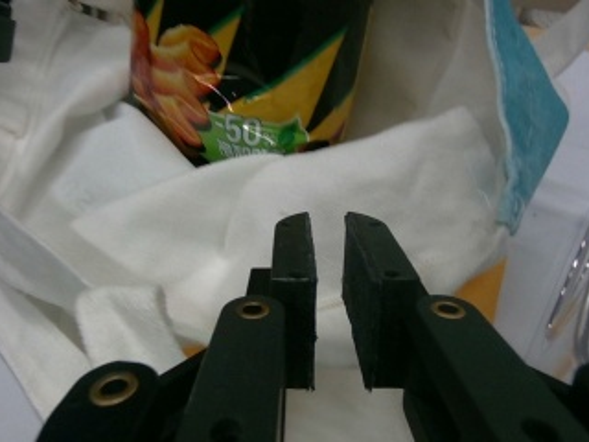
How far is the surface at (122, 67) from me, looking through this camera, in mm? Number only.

218

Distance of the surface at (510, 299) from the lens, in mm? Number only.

163

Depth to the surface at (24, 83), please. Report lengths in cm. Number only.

23

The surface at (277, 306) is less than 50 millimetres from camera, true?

no

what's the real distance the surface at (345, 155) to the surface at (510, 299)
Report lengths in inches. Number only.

4

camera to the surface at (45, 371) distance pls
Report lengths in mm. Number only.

146

